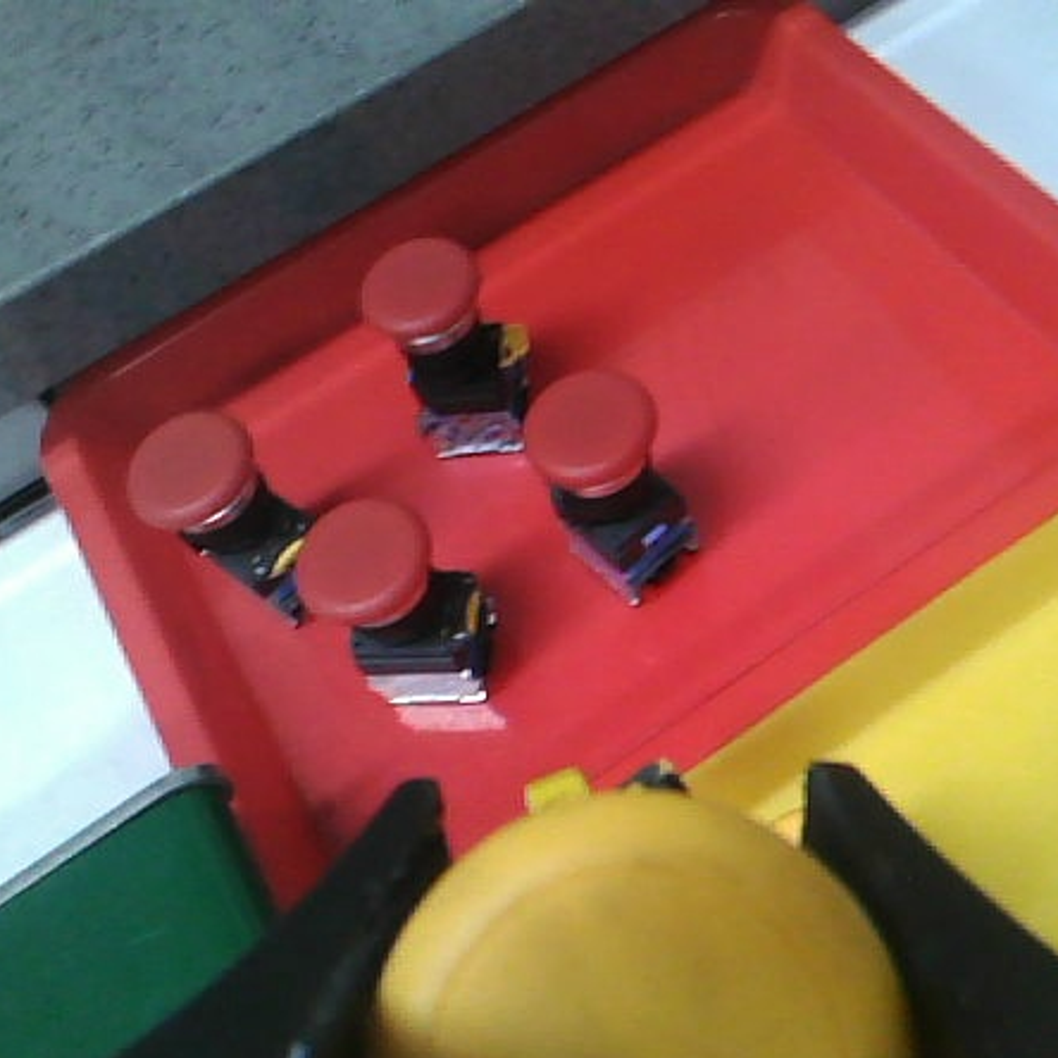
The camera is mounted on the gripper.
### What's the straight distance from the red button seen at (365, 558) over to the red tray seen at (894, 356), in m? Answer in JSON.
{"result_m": 0.199}

